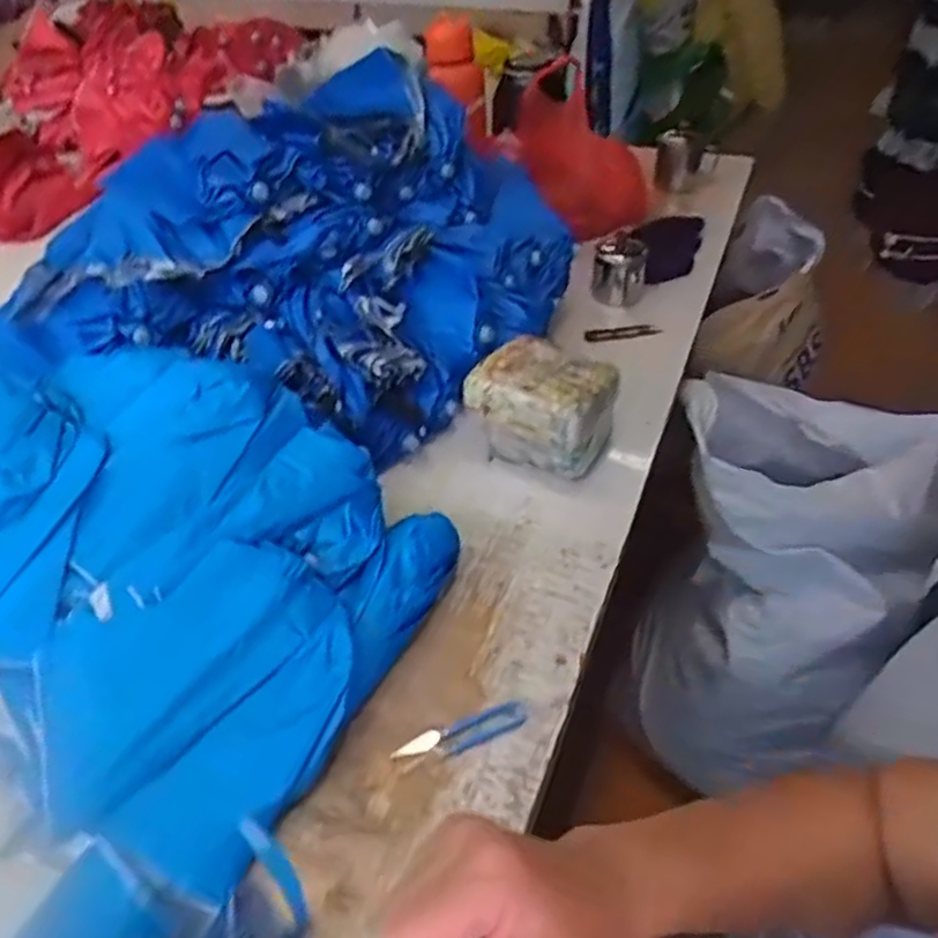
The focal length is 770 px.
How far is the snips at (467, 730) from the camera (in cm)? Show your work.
Edge pixels: (392, 760), (527, 709)
Real span ≈ 12.7 cm
Span in pixels = √((527 - 392)² + (760 - 709)²) = 144 px
Distance = focal length × real span / span in pixels = 770 × 12.7 / 144 = 67.9 cm
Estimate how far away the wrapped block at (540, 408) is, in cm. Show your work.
Edge pixels: (464, 381), (612, 430)
Real span ≈ 18.5 cm
Span in pixels = √((612 - 464)² + (430 - 381)²) = 156 px
Distance = focal length × real span / span in pixels = 770 × 18.5 / 156 = 91.3 cm
